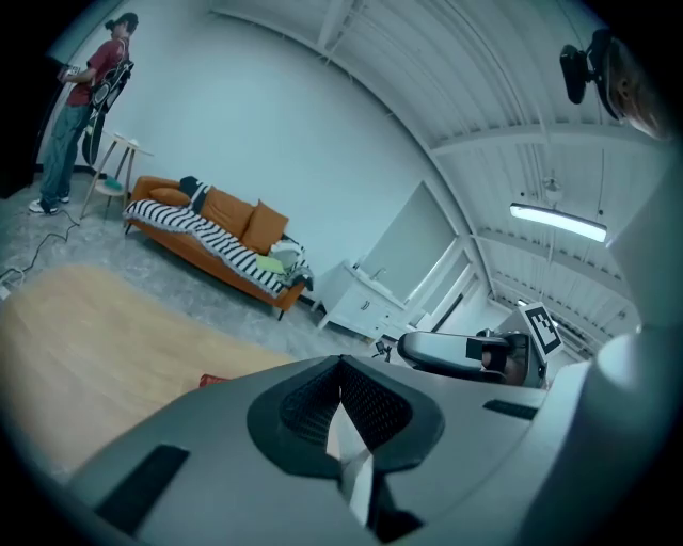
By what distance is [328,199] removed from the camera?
1.903 metres

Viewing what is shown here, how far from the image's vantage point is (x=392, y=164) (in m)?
1.952

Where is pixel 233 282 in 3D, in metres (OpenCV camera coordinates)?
(-0.900, 0.072, 1.203)

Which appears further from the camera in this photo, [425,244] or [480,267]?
[480,267]

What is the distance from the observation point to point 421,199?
7.686ft

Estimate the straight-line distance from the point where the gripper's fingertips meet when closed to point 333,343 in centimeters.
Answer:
189.4

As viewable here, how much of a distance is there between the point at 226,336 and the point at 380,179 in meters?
2.336

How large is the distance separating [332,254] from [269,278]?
1033 mm

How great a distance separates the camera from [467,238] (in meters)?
2.813

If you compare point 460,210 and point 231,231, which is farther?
point 460,210

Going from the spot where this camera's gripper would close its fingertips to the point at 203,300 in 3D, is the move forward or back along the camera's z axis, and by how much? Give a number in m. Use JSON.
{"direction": "forward", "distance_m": 0.943}

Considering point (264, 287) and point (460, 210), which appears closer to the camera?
point (264, 287)

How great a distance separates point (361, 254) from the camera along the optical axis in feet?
7.592

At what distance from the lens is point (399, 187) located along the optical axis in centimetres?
211.2

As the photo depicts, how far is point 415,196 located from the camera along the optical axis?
2.289 meters

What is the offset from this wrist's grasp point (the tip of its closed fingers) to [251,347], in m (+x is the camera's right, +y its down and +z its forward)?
(-0.339, 0.219, 0.412)

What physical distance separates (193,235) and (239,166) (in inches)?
38.81

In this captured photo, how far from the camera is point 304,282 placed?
139.0 cm

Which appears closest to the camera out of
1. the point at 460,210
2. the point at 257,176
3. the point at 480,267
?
the point at 257,176

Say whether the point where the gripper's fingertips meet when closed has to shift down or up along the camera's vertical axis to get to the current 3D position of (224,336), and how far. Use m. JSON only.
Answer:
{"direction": "down", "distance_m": 0.169}

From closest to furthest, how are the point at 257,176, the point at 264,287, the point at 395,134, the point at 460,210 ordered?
1. the point at 264,287
2. the point at 257,176
3. the point at 395,134
4. the point at 460,210

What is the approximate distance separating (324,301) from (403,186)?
2019 mm

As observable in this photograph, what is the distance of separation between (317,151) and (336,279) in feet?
5.357

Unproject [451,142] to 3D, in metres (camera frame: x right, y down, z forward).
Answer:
(1.409, -1.675, 1.476)

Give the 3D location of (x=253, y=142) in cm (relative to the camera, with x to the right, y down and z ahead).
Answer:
(-97.9, -147.0, 137.9)

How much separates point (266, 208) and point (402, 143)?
6.780 feet

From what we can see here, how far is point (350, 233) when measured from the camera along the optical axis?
2148 mm
